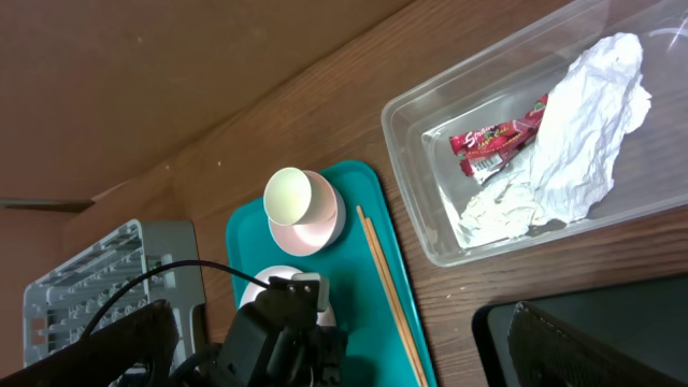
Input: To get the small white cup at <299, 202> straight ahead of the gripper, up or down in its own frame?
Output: In the gripper frame, pointing straight at the small white cup at <299, 202> requires the gripper to move down.
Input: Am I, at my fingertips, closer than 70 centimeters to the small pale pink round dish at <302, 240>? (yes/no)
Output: yes
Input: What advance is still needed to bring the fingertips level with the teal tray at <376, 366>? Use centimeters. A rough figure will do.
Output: That'd be 25 centimeters.
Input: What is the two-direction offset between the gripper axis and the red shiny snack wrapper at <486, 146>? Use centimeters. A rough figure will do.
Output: To center the red shiny snack wrapper at <486, 146> on the tool axis, the gripper moves 16 centimeters to the right and 4 centimeters down.
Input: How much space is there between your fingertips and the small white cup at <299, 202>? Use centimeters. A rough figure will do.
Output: The gap is 36 centimeters.
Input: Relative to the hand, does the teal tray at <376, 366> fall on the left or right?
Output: Going by the photo, right.
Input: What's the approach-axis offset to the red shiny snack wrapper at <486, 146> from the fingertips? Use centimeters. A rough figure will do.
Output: I'd say 30 centimeters.
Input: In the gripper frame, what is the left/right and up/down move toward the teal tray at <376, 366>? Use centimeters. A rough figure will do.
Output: The alignment correction needed for the teal tray at <376, 366> in the gripper's own frame is 5 centimeters to the right and 33 centimeters down.
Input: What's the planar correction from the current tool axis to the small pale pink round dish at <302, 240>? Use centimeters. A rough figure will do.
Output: The gripper should go 6 centimeters to the left and 20 centimeters down.
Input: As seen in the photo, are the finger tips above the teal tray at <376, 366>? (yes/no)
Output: Yes.
